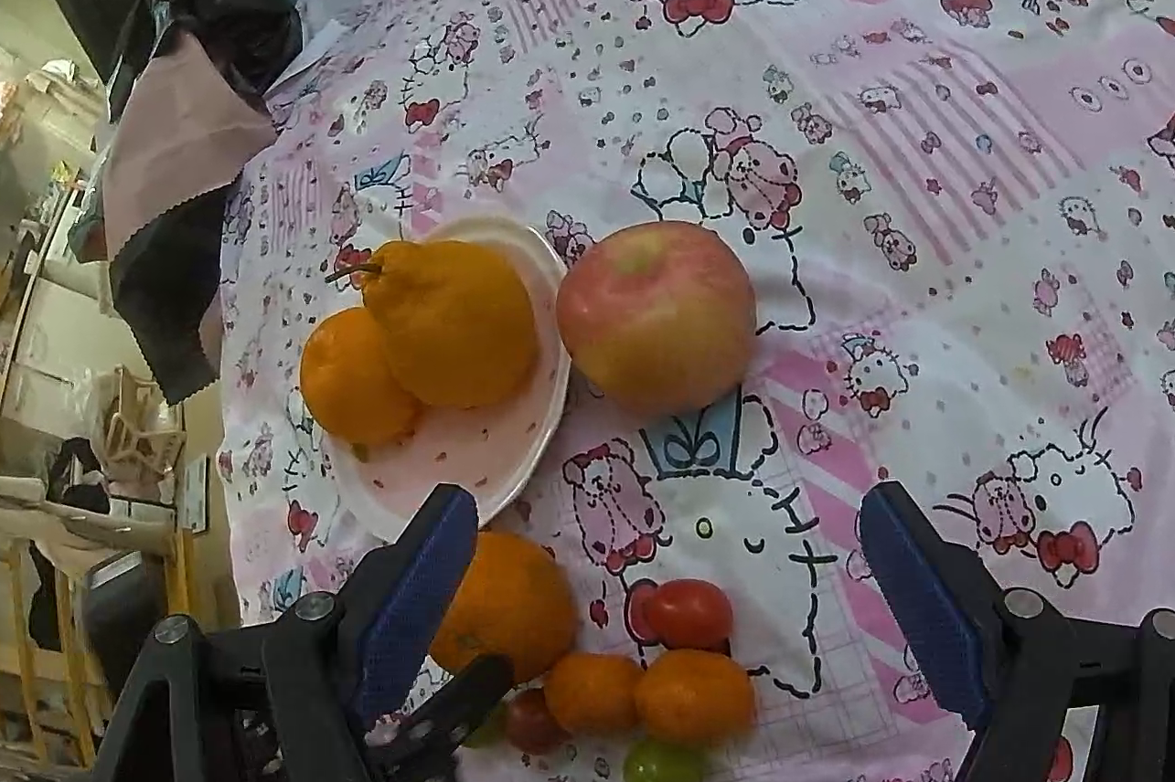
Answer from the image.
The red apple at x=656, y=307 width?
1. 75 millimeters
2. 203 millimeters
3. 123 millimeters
1.
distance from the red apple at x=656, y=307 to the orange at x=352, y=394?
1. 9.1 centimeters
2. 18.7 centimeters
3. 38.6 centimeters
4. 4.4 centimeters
2.
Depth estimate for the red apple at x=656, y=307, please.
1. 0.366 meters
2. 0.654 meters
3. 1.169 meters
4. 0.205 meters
4.
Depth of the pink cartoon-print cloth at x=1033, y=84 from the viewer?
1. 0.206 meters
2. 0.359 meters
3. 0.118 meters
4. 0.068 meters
1.
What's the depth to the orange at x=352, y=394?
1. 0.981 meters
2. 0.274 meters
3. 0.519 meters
2.
